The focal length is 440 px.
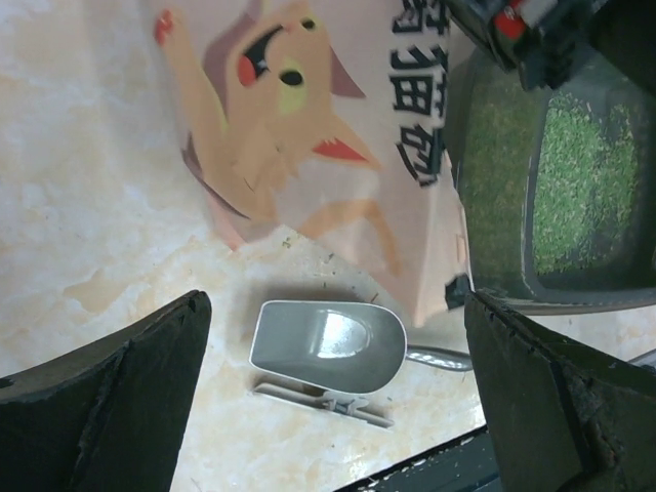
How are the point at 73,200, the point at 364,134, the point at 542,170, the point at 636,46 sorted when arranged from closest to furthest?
the point at 636,46 → the point at 364,134 → the point at 73,200 → the point at 542,170

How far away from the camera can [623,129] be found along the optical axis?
0.52 meters

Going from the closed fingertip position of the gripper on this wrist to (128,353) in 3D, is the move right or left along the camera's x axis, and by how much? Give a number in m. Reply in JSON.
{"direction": "left", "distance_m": 0.044}

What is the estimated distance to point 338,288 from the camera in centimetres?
40.9

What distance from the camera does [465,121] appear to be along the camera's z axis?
14.33 inches

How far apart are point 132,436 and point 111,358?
0.063 ft

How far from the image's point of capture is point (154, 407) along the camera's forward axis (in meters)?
0.10

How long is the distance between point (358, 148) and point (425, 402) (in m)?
0.35

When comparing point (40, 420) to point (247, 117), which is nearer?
point (40, 420)

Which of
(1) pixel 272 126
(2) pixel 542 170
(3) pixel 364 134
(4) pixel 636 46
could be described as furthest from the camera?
(2) pixel 542 170

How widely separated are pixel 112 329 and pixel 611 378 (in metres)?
0.34

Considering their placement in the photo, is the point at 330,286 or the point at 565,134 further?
the point at 565,134

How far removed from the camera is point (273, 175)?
23.1 centimetres

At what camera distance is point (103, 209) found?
1.072 ft

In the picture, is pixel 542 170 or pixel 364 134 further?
pixel 542 170

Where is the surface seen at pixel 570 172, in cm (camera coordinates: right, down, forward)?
(27.8, -8.4, 50.0)

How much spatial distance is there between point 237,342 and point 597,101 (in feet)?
1.58

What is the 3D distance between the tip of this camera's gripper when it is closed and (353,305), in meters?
0.25

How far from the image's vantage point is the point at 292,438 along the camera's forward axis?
0.41 metres

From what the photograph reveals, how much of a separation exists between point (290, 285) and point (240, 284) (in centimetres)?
4.4

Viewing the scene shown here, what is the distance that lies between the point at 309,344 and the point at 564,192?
339 millimetres

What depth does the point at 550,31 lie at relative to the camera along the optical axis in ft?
0.43

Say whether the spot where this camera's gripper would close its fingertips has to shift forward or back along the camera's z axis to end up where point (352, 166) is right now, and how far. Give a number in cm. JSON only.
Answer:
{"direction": "forward", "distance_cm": 5.7}

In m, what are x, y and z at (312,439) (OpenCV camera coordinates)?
(-0.015, 0.182, 0.417)

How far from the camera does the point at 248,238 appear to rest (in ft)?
1.22

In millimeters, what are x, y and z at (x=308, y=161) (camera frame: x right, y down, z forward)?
(-10, -41, 217)

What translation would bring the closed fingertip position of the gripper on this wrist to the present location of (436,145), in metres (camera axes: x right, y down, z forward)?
(0.042, -0.061, 0.034)
